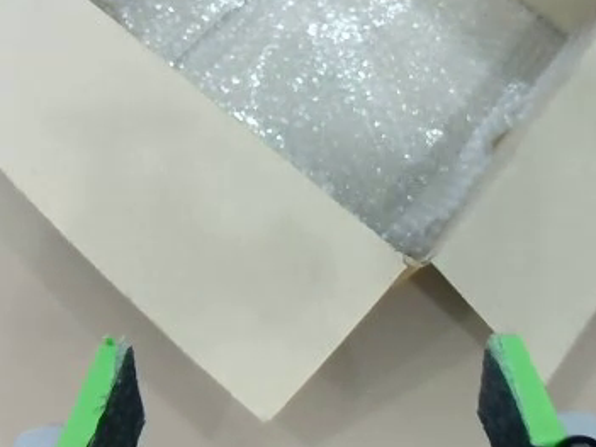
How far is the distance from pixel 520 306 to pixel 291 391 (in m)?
0.14

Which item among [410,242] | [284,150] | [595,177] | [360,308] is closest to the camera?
[360,308]

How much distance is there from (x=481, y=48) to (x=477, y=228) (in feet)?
0.64

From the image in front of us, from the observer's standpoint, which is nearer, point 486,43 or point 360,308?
point 360,308

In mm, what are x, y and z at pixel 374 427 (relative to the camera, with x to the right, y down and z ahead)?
(51, 136, 395)

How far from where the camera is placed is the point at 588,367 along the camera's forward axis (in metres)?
0.41

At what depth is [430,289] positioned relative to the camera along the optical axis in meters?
0.41

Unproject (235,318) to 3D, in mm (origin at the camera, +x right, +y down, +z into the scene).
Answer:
(-35, 53, 340)

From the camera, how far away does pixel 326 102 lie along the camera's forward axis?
43.4cm

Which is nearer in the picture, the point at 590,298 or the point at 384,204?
the point at 590,298

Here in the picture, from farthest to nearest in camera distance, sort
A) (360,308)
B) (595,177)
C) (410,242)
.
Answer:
(410,242) → (595,177) → (360,308)

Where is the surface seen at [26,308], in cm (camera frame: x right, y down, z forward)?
(-19.2, 6.2, 40.6)

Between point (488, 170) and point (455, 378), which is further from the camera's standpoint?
point (455, 378)

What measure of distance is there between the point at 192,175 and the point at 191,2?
0.588 feet

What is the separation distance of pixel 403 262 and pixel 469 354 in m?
0.13

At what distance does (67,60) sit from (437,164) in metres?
0.26

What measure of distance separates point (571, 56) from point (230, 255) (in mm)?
257

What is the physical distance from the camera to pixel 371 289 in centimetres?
32.1

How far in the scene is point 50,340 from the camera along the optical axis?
40.1 cm

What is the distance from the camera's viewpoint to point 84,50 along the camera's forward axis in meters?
0.35

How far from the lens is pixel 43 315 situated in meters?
0.41

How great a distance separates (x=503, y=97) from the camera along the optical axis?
0.44 metres

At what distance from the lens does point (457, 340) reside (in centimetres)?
40.8
